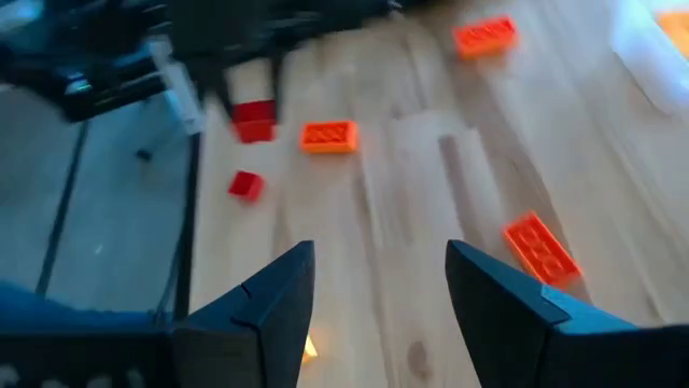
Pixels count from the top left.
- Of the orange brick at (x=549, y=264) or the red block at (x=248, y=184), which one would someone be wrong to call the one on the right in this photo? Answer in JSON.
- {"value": "the red block"}
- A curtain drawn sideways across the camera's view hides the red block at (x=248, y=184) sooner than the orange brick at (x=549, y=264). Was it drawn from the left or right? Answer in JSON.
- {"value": "left"}
